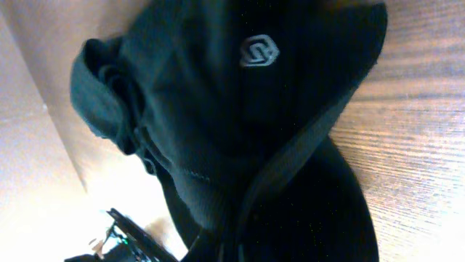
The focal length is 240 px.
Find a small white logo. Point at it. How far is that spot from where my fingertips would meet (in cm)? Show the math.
Where the fingertips would meet: pixel (229, 216), depth ≈ 9.5 cm
Small white logo: pixel (259, 48), depth ≈ 13.3 cm
Ahead = object depth − fingertip depth = 13.3 − 9.5 = 3.8 cm
Right of the fingertips ≈ 1.6 cm
Down from the fingertips ≈ -8.1 cm
Straight-line distance = √(ahead² + right² + down²) = √(3.8² + 1.6² + (-8.1)²) = 9.1 cm
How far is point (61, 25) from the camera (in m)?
0.413
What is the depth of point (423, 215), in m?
0.124
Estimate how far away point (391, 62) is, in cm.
10.9
